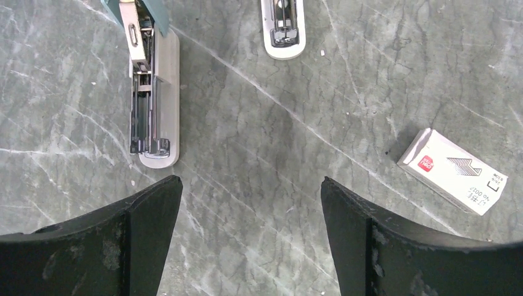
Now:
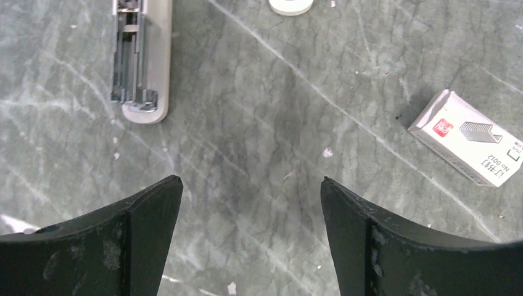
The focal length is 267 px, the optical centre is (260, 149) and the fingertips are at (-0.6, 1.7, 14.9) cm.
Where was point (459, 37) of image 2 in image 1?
[438, 77]
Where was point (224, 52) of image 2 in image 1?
[227, 100]
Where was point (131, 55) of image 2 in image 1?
[146, 111]
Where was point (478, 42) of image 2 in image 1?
[456, 82]
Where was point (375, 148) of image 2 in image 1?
[368, 181]
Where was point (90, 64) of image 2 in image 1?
[109, 116]
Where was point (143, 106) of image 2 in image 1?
[157, 153]
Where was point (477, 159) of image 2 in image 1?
[460, 191]
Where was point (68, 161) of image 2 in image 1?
[91, 203]
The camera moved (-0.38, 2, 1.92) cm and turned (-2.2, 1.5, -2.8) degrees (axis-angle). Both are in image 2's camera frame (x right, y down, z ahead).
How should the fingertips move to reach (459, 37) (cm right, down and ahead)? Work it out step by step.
Match in image 1: (438, 77)
Lens distortion: small
Corrected for the turn = (438, 77) rotated by (2.2, -1.5, 2.8) degrees = (433, 76)
Disparity in y = 76 − 37 = 39 px
Pixels from centre = 76 − 149 = -73 px
Depth = (focal length × move down − pixels from centre × move ahead) / disparity = (267 × 2 − (-73) × 1.92) / 39 = (534 − (-140.16)) / 39 = 674.16 / 39 = 17.3 cm
Right of the camera ≈ 13.0 cm
Down from the camera ≈ -7.4 cm
Offset = (right, down, depth) − fingertips = (13.0, -7.4, 17.3) − (-0.6, 1.7, 14.9) = (13.6, -9.1, 2.4) cm
Would the fingertips close on that exact spot? no
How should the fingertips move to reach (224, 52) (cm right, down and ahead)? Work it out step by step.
Match in image 1: (227, 100)
Lens distortion: small
Corrected for the turn = (227, 100) rotated by (2.2, -1.5, 2.8) degrees = (222, 87)
Disparity in y = 87 − 52 = 35 px
Pixels from centre = 87 − 149 = -62 px
Depth = (focal length × move down − pixels from centre × move ahead) / disparity = (267 × 2 − (-62) × 1.92) / 35 = (534 − (-119.04)) / 35 = 653.04 / 35 = 18.7 cm
Right of the camera = (x − centre x) × depth / focal length = (224 − 260) × 18.7 / 267 = -2.5 cm
Down from the camera = (y − centre y) × depth / focal length = (52 − 149) × 18.7 / 267 = -6.8 cm
Offset = (right, down, depth) − fingertips = (-2.5, -6.8, 18.7) − (-0.6, 1.7, 14.9) = (-1.9, -8.5, 3.8) cm
Would the fingertips close on that exact spot? no
